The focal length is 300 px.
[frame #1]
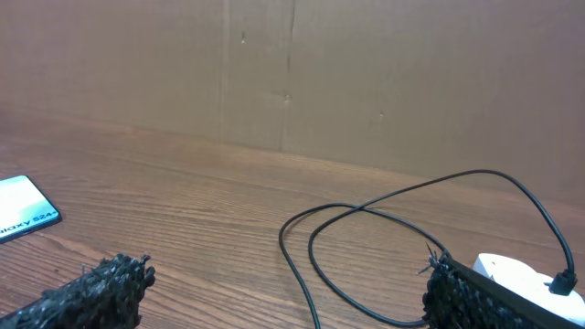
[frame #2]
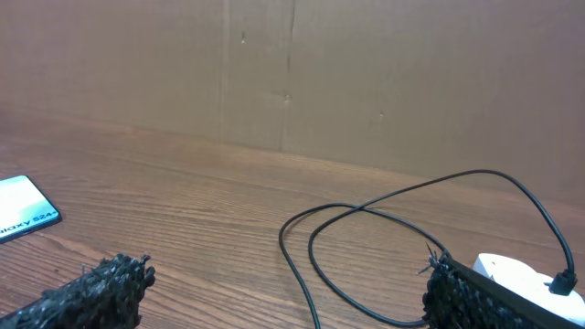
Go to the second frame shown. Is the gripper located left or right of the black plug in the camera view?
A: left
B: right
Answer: A: left
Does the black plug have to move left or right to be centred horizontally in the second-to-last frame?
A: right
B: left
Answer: B: left
